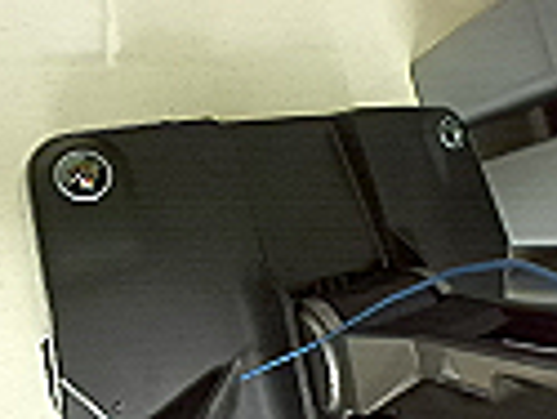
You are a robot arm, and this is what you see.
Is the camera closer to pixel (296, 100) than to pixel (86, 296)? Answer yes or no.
No

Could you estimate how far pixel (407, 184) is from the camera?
23.2 inches

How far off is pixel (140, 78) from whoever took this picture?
30.0 inches

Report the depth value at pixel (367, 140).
23.0 inches

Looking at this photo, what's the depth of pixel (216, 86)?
32.3 inches

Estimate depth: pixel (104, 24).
29.6 inches

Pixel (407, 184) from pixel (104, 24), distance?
24.1 inches

